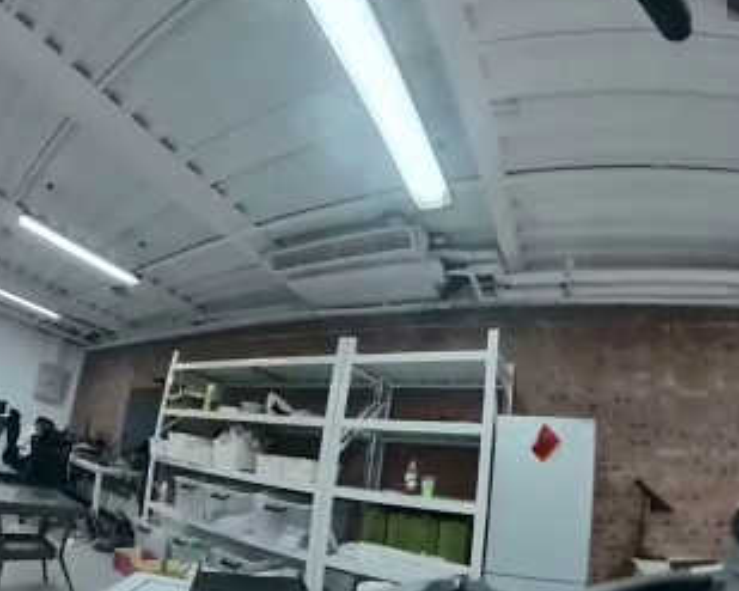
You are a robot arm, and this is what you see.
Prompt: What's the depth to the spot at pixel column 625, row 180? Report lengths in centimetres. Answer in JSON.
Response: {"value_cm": 190.3}

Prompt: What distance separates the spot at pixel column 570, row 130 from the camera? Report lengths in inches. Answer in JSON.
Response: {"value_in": 70.3}

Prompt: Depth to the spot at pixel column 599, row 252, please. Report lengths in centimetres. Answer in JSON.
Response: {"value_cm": 251.0}

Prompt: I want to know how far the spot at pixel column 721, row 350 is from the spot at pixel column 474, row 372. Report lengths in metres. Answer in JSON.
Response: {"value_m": 1.846}

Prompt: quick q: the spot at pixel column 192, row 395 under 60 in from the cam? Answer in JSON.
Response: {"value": false}

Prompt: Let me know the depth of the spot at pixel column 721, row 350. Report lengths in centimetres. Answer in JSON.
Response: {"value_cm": 182.2}

